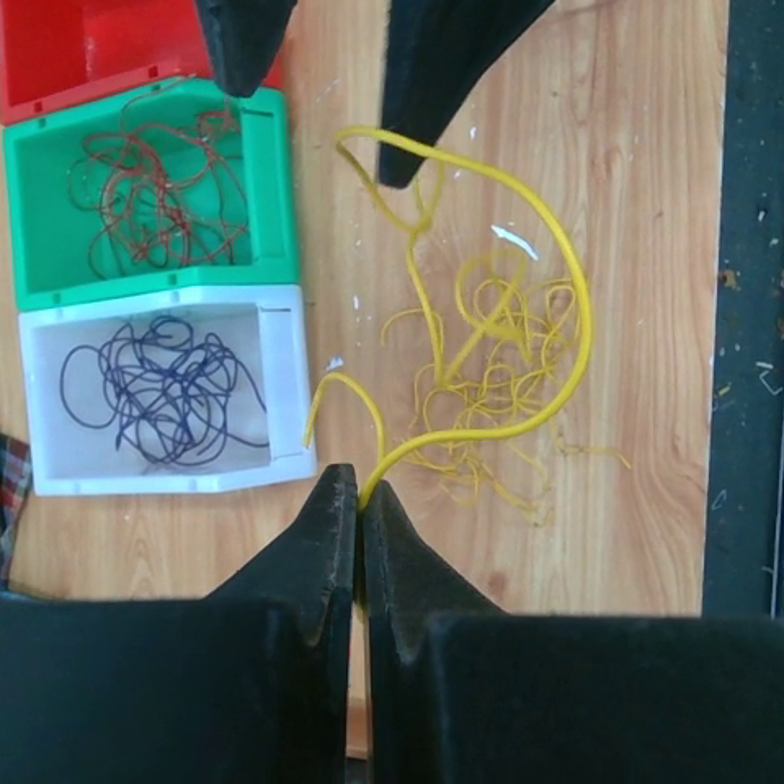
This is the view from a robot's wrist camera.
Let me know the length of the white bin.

18.8 cm.

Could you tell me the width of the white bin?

11.9 cm.

